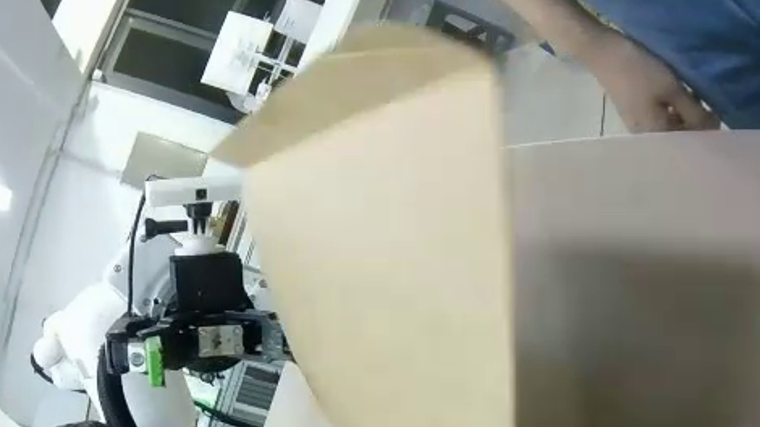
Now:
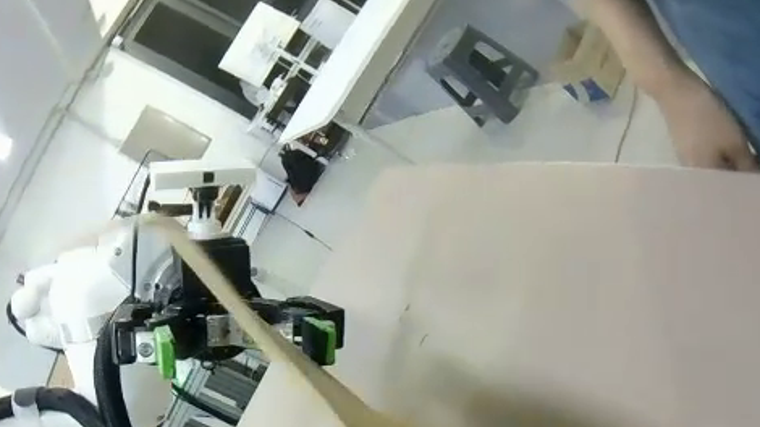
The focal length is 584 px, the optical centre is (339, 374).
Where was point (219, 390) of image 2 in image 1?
[253, 403]
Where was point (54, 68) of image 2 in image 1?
[39, 113]
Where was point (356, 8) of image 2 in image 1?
[323, 0]
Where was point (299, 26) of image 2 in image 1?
[273, 28]
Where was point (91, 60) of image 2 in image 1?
[75, 97]
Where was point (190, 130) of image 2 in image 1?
[185, 148]
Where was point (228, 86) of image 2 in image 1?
[215, 99]
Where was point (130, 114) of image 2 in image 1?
[123, 143]
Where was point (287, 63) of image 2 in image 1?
[267, 67]
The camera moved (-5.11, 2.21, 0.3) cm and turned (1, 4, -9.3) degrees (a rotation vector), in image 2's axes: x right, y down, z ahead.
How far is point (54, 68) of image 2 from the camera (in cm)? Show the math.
Match in image 1: (39, 113)
Lens distortion: too large to triangulate
Depth ≈ 398.0 cm
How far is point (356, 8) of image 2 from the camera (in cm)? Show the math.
Match in image 1: (323, 0)
Lens distortion: too large to triangulate
Depth ≈ 421.7 cm
